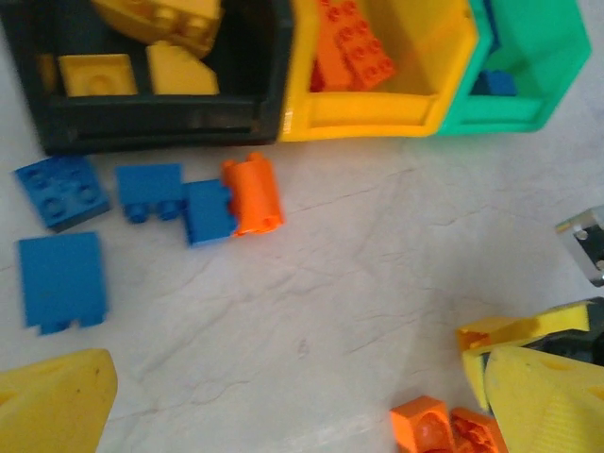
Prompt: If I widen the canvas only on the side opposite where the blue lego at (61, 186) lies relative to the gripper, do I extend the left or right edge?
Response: right

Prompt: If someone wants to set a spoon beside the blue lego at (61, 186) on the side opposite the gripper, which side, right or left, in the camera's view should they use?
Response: left

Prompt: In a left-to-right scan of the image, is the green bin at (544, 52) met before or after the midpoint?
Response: after

